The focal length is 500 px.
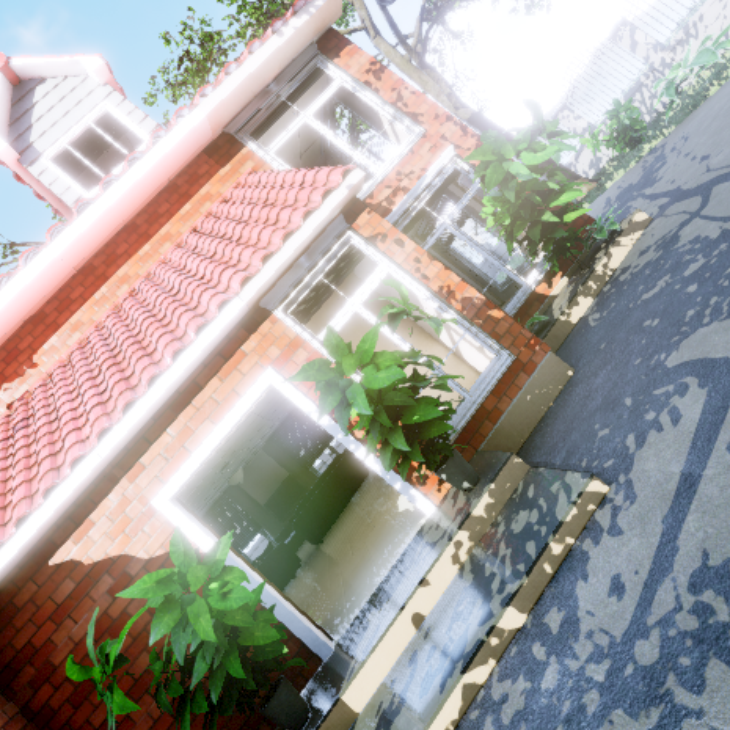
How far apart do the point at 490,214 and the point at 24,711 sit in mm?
7752

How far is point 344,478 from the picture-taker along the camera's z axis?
11343mm

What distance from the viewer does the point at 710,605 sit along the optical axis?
7.17ft

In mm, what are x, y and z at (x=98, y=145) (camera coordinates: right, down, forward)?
(-4468, -3686, 7985)

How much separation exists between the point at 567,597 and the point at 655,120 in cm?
1493

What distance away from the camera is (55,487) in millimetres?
4874

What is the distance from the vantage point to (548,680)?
8.92 ft

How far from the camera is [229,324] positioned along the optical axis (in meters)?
5.17

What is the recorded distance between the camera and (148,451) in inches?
201

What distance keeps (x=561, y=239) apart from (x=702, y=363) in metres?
4.14

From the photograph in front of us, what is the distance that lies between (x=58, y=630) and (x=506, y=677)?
4.11 m

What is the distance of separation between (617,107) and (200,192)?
1005cm

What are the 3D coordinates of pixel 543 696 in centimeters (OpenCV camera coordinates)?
(88, 163, 267)

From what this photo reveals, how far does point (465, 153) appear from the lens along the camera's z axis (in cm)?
824

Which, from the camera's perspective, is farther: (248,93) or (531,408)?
(248,93)

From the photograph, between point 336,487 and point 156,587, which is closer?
point 156,587

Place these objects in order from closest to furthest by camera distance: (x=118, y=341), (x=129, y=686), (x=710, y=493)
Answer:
(x=710, y=493) → (x=129, y=686) → (x=118, y=341)

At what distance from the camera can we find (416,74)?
15686 mm

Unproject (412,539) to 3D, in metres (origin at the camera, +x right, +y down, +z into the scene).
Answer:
(0.46, 1.72, 5.21)

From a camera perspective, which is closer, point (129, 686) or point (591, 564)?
point (591, 564)

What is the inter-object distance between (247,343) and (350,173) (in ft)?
7.22

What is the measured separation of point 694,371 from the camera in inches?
137

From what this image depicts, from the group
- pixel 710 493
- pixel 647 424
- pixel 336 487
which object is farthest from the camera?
pixel 336 487
